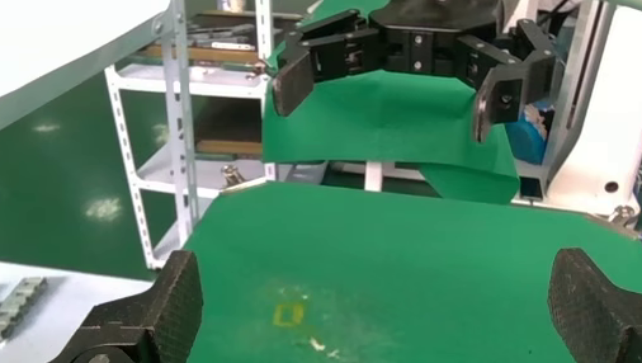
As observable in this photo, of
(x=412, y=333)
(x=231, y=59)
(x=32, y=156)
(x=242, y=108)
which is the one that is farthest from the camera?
(x=32, y=156)

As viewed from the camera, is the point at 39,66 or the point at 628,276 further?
the point at 628,276

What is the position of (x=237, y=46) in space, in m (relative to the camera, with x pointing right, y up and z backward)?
(-0.219, 0.355, -1.502)

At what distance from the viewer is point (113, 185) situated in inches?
88.67

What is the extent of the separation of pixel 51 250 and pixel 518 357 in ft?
5.79

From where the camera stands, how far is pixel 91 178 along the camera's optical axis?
7.536 ft

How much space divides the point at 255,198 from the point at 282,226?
76 millimetres

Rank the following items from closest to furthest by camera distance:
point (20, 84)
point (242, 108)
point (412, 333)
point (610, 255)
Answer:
point (20, 84) < point (412, 333) < point (610, 255) < point (242, 108)

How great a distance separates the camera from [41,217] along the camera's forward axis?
2.05 meters

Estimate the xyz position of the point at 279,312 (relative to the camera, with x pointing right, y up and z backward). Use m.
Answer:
(-0.042, -0.134, -0.555)

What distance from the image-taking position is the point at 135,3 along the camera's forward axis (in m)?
0.55

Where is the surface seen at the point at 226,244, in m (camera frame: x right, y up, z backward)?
(-0.111, -0.075, -0.649)

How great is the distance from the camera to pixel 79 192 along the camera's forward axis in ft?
7.23

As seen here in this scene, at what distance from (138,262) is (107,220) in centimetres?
30.3

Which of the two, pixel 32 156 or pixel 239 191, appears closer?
pixel 239 191

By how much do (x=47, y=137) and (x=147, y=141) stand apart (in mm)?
460

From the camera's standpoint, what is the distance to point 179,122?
70.8 centimetres

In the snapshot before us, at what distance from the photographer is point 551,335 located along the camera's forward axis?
0.54 meters

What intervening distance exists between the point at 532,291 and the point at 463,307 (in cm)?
8.9

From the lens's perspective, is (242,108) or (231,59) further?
(242,108)

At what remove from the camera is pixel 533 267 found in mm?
634

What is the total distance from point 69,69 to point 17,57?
3.6 cm

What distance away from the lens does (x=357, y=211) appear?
72.5 centimetres
